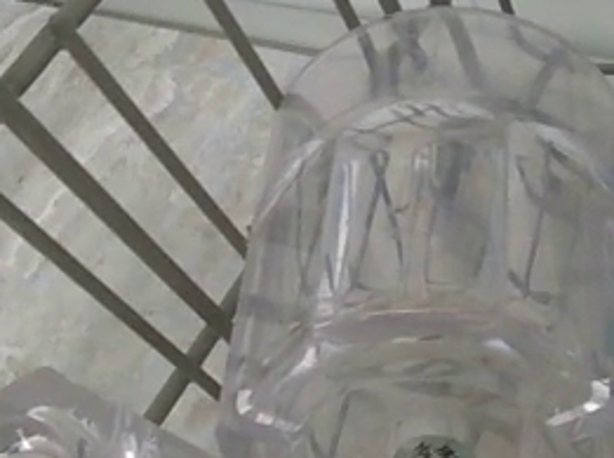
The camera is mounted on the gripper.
> Nearer to camera: the spot at pixel x=85, y=90, or the spot at pixel x=483, y=416? Reply in plain English.
Closer: the spot at pixel x=483, y=416
> Could you tell me how far apart the spot at pixel x=528, y=257 and the spot at pixel x=90, y=109 really are? Use cm. Reply in plain English.
They're about 33 cm apart.
> Which is nearest the camera out of the spot at pixel x=478, y=365 and the spot at pixel x=408, y=73? Reply in plain English.
That's the spot at pixel x=478, y=365.
> The spot at pixel x=528, y=257 is how far from the camera? Use cm. Reply in plain English.
14 cm or so.
